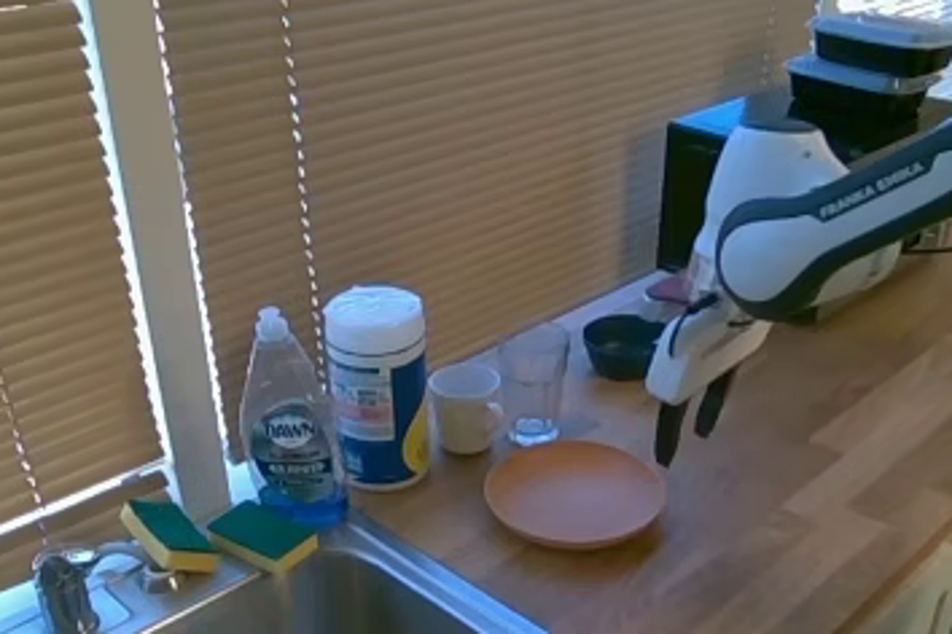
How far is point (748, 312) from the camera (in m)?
0.888
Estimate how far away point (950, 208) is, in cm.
76.1
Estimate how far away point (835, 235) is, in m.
0.816
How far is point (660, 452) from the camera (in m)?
1.100
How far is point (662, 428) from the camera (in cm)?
108.0
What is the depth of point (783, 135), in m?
0.925
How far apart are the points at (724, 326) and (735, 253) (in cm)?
16.7
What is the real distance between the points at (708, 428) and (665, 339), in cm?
19.9
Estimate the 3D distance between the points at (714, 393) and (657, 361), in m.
0.162
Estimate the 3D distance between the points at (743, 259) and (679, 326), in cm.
12.6
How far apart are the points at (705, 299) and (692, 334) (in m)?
0.042
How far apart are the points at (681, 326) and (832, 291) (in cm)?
14.2
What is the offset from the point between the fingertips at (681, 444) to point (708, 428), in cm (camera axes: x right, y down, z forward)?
3.3, -1.7, 2.1
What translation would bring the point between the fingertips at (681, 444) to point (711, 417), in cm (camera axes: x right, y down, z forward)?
3.4, -2.8, 1.4
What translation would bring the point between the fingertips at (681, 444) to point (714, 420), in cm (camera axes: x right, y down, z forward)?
3.7, -2.5, 1.3
